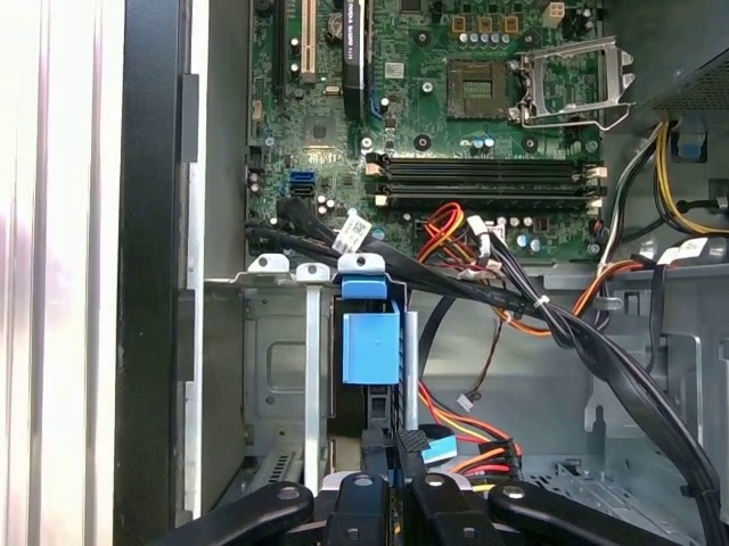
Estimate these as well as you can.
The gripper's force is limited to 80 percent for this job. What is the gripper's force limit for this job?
The gripper's force limit is 80 percent.

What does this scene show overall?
It is a view from above into an opened desktop computer case, with a green circuit board at the top and bundles of cables running across the middle. Metal case parts fill the lower area, and a black gripper reaches in from the bottom edge. A ridged, pale surface runs down the left side.

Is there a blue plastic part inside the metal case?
Yes, there is.

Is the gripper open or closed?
The gripper looks closed or nearly closed, with its fingertips close together.

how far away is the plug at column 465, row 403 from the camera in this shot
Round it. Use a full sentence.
Along the camera's viewing axis, the plug at column 465, row 403 is 0.32 m out.

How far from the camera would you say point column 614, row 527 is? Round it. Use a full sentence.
Point column 614, row 527 lies at roughly 0.09 m from the camera.

